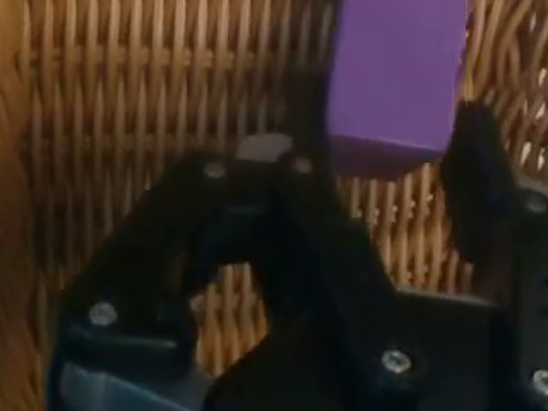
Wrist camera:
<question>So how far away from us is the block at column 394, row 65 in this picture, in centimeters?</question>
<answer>22.7</answer>
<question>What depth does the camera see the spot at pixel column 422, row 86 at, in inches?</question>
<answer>8.9</answer>
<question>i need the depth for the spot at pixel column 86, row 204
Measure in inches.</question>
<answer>11.5</answer>
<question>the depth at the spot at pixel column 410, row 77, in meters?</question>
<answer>0.227</answer>
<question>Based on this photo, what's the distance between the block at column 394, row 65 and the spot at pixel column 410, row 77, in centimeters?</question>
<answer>0.4</answer>
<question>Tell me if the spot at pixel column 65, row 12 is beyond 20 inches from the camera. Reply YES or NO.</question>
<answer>NO.</answer>
